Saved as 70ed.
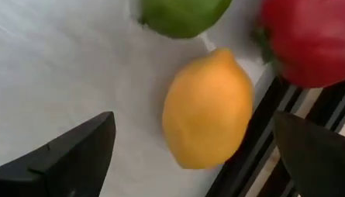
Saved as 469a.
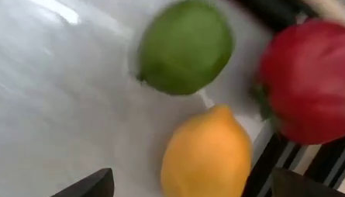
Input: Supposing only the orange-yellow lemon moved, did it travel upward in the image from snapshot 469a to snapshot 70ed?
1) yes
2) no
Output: 1
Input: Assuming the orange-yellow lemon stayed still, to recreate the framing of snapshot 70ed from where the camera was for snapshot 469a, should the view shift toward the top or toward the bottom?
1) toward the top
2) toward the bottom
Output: 2
